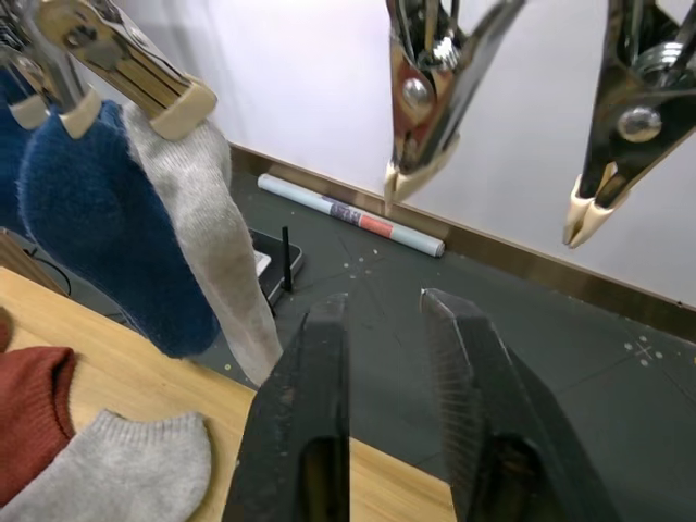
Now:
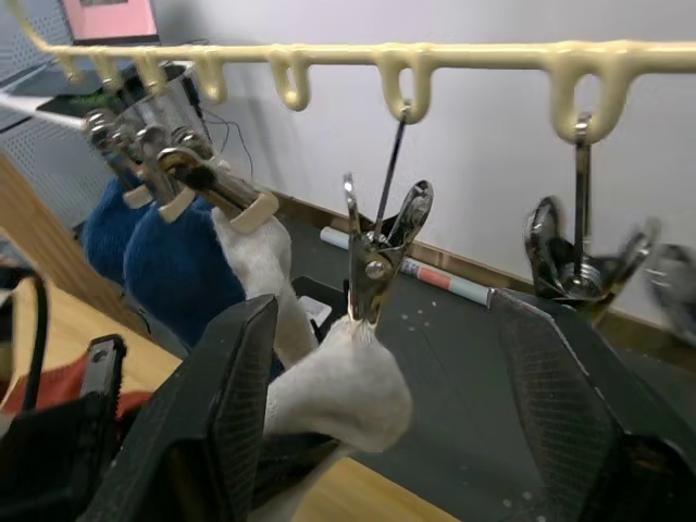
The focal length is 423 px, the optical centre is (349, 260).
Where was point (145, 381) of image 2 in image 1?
[44, 334]
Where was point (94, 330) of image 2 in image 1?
out of view
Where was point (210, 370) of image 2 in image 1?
on the gripper
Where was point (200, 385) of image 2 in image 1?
on the gripper
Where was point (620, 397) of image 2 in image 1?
on the gripper
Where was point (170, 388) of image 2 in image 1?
on the gripper
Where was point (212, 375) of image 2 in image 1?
on the gripper
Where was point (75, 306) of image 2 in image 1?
out of view
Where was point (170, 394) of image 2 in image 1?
on the gripper
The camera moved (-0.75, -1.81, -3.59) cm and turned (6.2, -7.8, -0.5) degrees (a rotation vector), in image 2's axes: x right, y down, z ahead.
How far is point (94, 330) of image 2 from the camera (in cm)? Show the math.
Same point in image 1: out of view, so can't triangulate
Estimated depth ≈ 48.1 cm
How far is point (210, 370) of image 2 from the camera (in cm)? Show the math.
Same point in image 1: it moves with the camera, so can't triangulate
Estimated depth ≈ 6.9 cm
